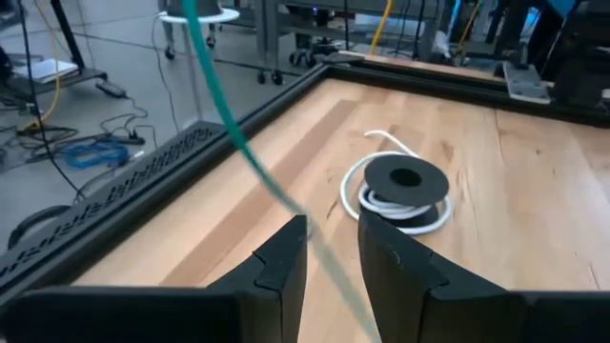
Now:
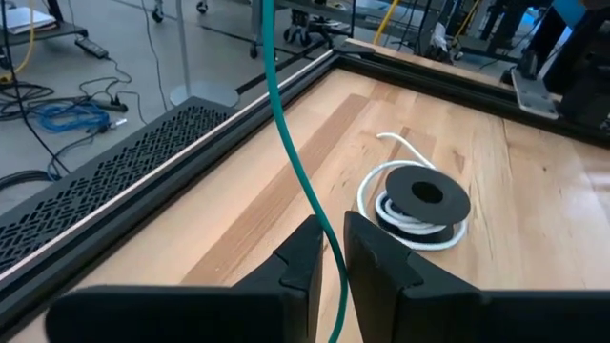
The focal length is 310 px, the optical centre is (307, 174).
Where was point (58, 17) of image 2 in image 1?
[80, 64]
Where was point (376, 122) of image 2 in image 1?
[365, 122]
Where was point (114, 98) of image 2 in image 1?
[132, 133]
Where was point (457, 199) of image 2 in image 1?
[435, 180]
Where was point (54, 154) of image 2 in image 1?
[79, 189]
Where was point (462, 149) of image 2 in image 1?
[452, 140]
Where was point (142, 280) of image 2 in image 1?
[132, 276]
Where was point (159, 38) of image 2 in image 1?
[171, 74]
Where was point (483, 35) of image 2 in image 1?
[488, 39]
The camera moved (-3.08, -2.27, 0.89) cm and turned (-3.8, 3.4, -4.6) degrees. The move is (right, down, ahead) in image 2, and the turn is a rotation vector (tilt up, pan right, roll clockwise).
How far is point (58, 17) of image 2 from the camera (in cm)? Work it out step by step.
In image 1: (80, 64)
Lens distortion: small
With the camera's turn undone = (80, 64) rotated by (3.8, -3.4, 4.6) degrees = (54, 14)
Parallax in x = 54 - 58 = -4 px, too small to triangulate
Estimated depth ~ 212.2 cm
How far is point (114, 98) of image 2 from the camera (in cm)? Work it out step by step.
In image 1: (132, 133)
Lens distortion: small
With the camera's turn undone = (132, 133) rotated by (3.8, -3.4, 4.6) degrees = (109, 95)
Parallax in x = 109 - 114 = -5 px, too small to triangulate
Estimated depth ~ 170.0 cm
